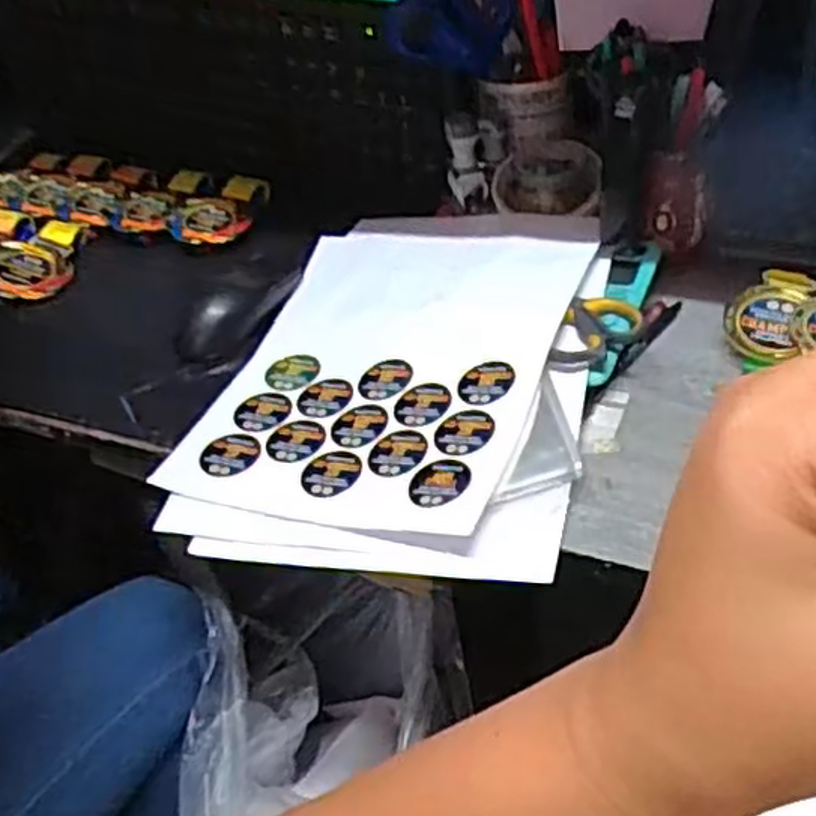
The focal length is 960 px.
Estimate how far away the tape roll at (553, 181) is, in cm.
73.3
